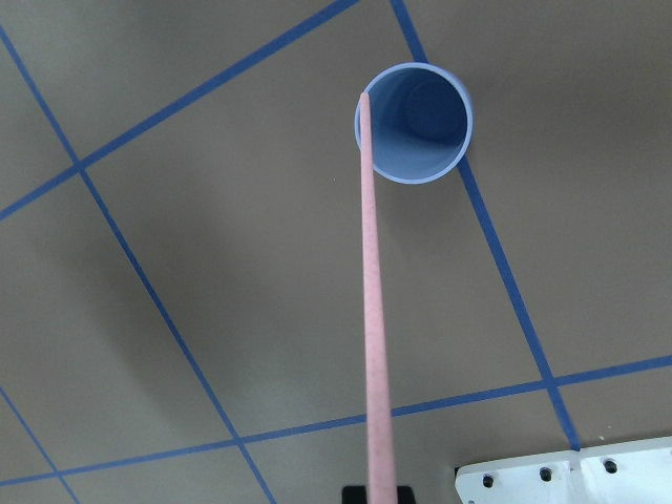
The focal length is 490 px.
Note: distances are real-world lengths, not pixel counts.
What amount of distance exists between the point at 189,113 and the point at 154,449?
0.495 metres

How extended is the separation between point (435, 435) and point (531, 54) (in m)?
0.393

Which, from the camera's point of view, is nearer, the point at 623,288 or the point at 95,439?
the point at 623,288

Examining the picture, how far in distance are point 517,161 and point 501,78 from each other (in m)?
0.068

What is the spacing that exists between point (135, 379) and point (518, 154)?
0.561 metres

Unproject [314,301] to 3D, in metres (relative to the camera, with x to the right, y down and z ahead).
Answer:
(-0.025, 0.055, 0.523)

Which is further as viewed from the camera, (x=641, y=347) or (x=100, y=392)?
(x=100, y=392)

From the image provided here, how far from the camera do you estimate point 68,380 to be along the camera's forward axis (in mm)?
714

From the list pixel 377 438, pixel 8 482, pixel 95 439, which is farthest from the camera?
pixel 8 482

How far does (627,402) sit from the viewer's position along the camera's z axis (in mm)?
451

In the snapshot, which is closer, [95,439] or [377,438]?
[377,438]

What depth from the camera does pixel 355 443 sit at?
0.578 meters

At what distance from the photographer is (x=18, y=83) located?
0.543 metres

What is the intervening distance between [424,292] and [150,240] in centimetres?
32.0

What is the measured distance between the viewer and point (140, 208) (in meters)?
0.553

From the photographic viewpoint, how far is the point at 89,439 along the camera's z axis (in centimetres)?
75.0

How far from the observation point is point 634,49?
35.2 centimetres

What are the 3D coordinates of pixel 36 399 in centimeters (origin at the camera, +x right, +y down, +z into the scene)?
(-47.2, 23.4, 75.9)

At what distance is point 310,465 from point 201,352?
0.200m

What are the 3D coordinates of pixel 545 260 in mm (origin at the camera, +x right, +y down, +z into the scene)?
(183, 9, 428)

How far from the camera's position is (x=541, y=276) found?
0.434 metres

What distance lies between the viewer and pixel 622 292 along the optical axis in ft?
1.366

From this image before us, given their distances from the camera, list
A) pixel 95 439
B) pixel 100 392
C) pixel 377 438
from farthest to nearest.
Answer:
pixel 95 439 → pixel 100 392 → pixel 377 438
